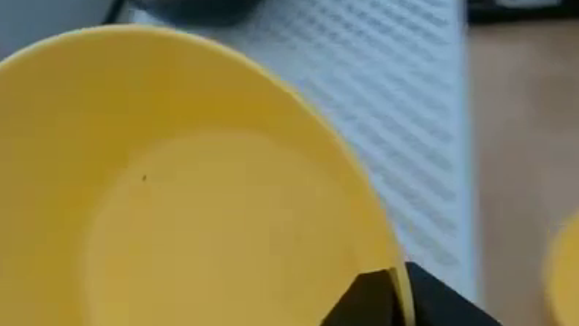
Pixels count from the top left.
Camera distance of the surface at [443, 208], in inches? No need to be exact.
8 inches

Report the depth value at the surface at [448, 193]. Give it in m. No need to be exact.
0.20 meters

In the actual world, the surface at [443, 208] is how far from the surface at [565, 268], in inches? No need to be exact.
5 inches

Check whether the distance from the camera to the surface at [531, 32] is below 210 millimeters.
no

